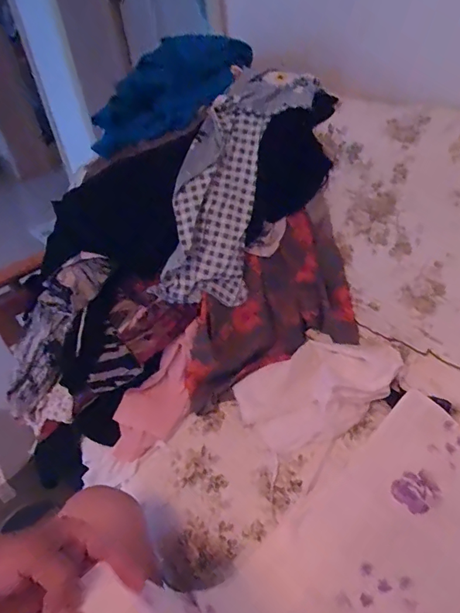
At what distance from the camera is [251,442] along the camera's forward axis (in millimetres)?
772

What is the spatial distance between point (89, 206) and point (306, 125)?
0.437 m

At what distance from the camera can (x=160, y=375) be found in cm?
82.4

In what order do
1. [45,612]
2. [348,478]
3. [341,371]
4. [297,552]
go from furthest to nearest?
[341,371] > [348,478] > [297,552] > [45,612]

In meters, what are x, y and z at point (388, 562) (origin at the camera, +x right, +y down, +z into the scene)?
(0.221, 0.357, 0.618)

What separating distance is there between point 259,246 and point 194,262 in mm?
144

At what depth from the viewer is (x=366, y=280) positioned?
852mm

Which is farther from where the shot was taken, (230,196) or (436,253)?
(230,196)

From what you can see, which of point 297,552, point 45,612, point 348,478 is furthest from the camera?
point 348,478

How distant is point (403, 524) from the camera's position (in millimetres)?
655

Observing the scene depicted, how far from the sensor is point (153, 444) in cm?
77.1

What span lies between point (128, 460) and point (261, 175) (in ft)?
1.851

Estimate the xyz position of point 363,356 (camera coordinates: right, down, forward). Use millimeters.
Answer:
(252, 95, 842)

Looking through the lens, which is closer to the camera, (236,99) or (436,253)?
(436,253)

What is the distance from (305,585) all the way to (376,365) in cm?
37.8

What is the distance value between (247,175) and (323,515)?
60.4cm

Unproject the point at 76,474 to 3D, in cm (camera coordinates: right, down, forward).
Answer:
(-28.9, 31.7, 84.1)

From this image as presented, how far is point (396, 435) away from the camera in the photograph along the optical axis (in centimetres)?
75.7

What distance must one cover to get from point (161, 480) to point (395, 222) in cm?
61.4

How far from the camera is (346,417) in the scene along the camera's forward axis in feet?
2.585

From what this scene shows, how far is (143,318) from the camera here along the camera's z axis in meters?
0.809

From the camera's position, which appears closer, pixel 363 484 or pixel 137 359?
pixel 363 484

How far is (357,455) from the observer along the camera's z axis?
0.745 metres
